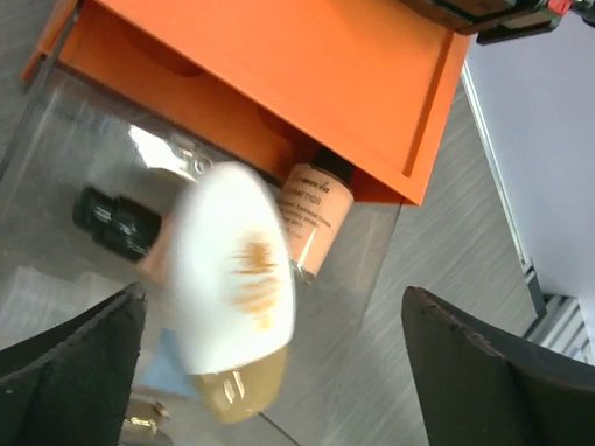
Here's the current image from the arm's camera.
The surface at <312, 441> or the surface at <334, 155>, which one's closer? Should be the surface at <334, 155>.
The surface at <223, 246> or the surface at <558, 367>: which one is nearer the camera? The closer one is the surface at <558, 367>.
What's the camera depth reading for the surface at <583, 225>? About 54.7cm.
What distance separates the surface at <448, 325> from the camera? Looks like 11.1cm.
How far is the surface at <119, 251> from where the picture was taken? 18.9cm.
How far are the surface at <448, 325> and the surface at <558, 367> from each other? approx 3.2cm
